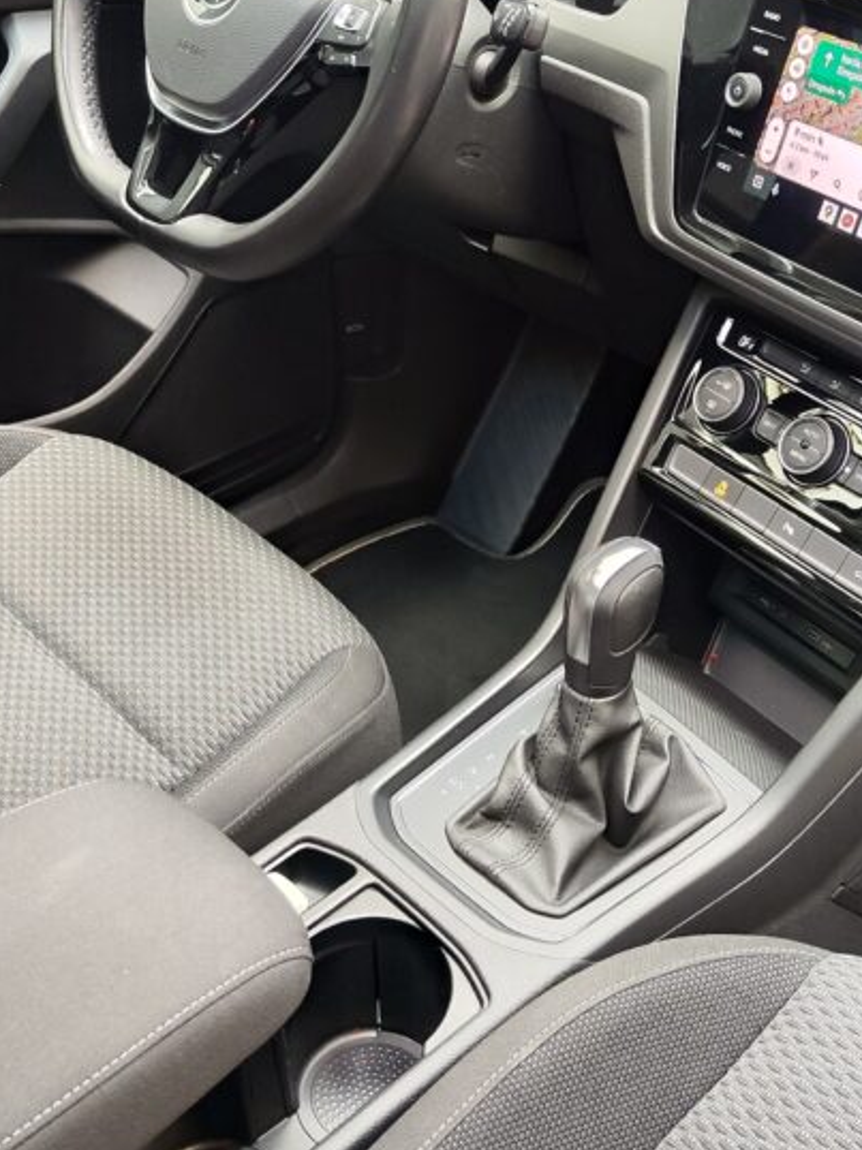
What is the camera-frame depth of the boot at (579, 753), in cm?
96.5
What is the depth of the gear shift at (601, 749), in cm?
96.5
